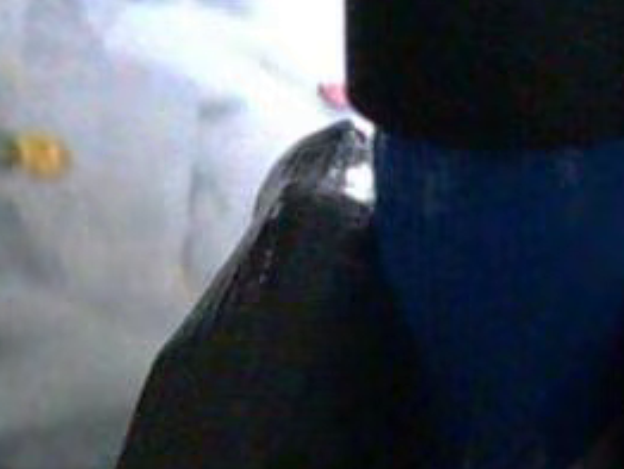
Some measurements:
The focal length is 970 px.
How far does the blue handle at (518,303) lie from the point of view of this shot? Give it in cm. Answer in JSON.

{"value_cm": 6.4}

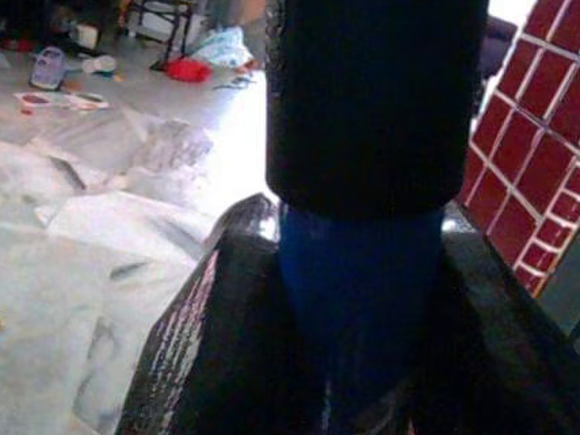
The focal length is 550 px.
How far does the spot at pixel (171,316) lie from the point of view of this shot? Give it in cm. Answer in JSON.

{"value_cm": 6.6}

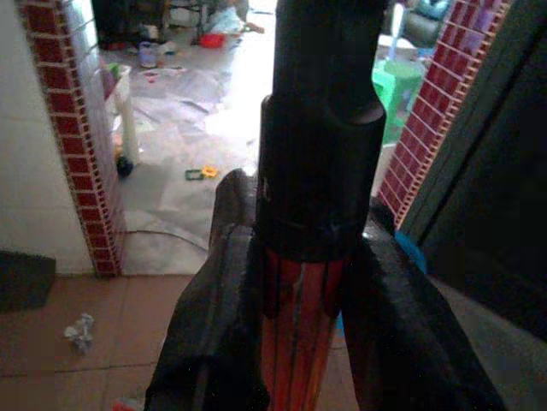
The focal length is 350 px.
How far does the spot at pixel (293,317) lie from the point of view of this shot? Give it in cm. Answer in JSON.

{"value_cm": 8.3}

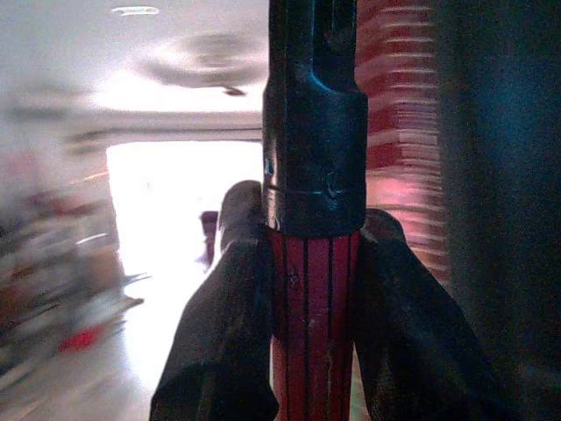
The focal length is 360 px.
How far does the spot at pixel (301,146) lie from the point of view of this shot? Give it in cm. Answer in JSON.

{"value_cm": 6.8}

